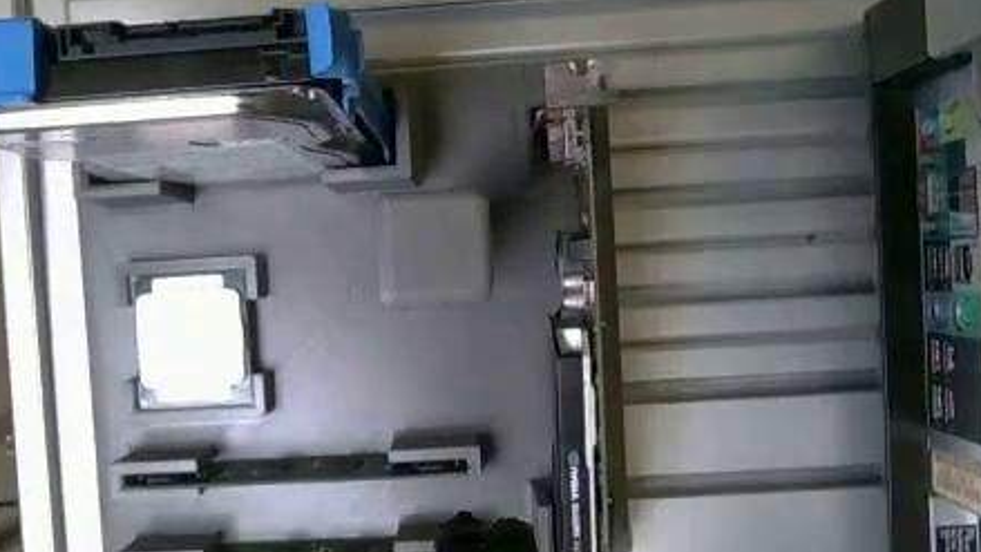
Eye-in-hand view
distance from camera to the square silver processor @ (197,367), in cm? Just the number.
34.7
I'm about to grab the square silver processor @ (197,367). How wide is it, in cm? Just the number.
4.6
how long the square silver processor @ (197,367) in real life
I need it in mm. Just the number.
65
